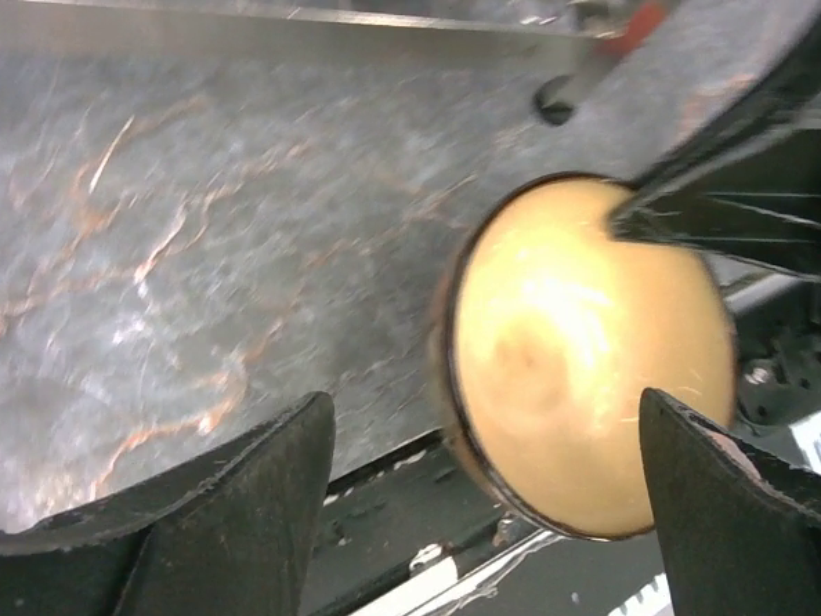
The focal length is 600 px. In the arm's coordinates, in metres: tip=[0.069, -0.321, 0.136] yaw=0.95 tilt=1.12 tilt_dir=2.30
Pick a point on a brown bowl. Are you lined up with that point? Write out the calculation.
Brown bowl: at (582, 318)
Going straight down, the gripper lands at: (370, 425)
Offset right in the picture ≈ 0.079 m
Offset up in the picture ≈ 0.044 m
Picture right, in the arm's axes = (cos(yaw), sin(yaw)) = (cos(0.95), sin(0.95)) = (0.582, 0.813)
Picture up, in the arm's axes = (-sin(yaw), cos(yaw)) = (-0.813, 0.582)
Move = offset right * picture right + offset up * picture up = 0.079 * (0.582, 0.813) + 0.044 * (-0.813, 0.582) = (0.010, 0.090) m
Goal = tip + move = (0.069, -0.321) + (0.010, 0.090) = (0.079, -0.231) m
Length of the move = sqrt(0.010^2 + 0.090^2) = 0.091 m
Lined up (within 0.02 m)? 0.091 >= 0.02, so no
